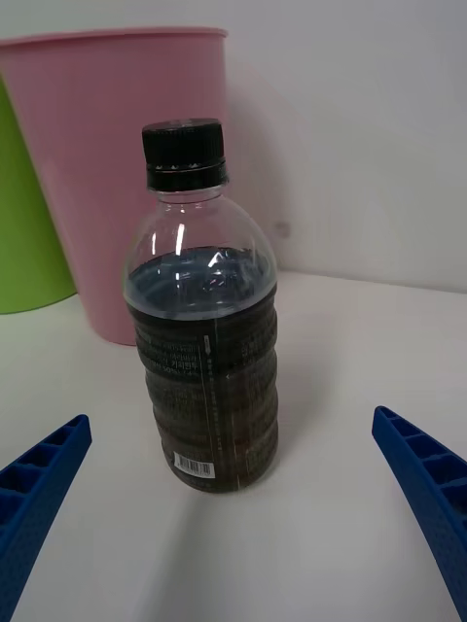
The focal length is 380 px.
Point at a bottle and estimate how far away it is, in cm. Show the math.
Position in the image: (199, 290)
Edges: (129, 307), (273, 304)
Size in the image = √((273 − 129)² + (307 − 304)²) = 144 px
True size ≈ 5.9 cm
Depth = focal length × true size / size in the image = 380 × 5.9 / 144 = 15.6 cm
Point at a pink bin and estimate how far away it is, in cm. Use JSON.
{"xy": [82, 115], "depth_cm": 22.2}
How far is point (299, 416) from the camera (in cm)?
25.1
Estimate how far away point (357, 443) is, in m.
0.23
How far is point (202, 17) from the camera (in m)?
0.32
